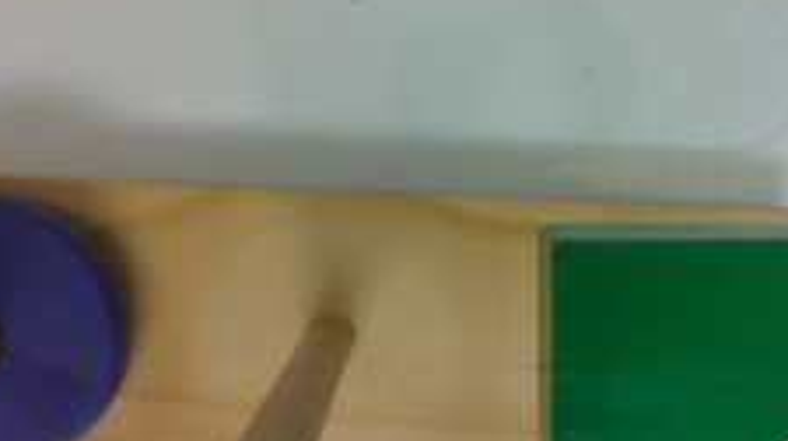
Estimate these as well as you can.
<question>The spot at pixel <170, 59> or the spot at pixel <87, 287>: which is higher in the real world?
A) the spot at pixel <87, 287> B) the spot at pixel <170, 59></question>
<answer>A</answer>
